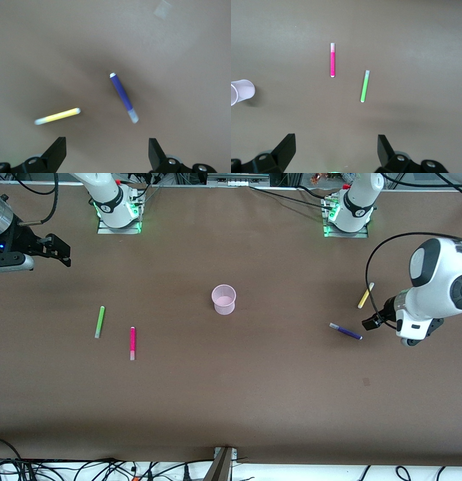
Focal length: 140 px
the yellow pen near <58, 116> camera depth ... 14.5 in.
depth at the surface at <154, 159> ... 4.8 in.
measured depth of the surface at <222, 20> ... 10.5 in.
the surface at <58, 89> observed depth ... 14.0 in.
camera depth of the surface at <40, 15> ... 12.1 in.
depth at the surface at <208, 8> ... 10.4 in.
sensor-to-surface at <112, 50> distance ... 12.2 in.
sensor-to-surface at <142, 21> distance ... 11.2 in.
